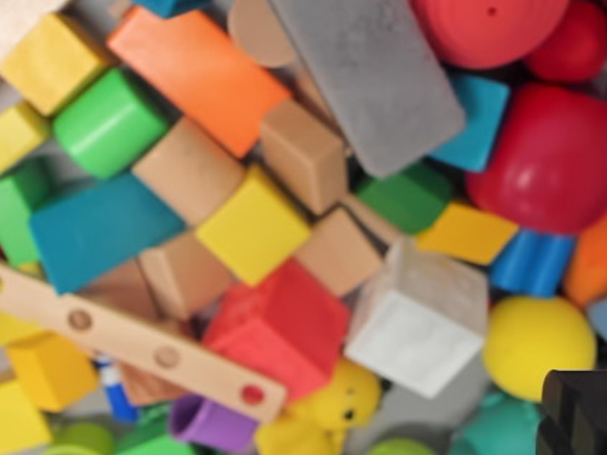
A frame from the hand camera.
> How far would I have to move to get from the spot at (566, 39) to the spot at (213, 214) in a straight line? Answer in centimetres. Leave out the unit.
19.8
> From the camera, how far is the spot at (192, 73)? Answer in centimetres. Leave out the unit.
37.1
> If I drew a straight line from the spot at (532, 260) to the spot at (63, 385), how long would it be? Answer in centimetres. Leave out the unit.
27.3
> Could you tell me how far apart the spot at (64, 141) and the spot at (516, 153) really are? Answer in centimetres. Leave out the unit.
22.5
> Estimate depth: the spot at (516, 153). Answer in centimetres. Leave out the unit.
35.9
> At what distance from the camera does the spot at (532, 260) appear? Answer in centimetres. Leave out the unit.
40.6
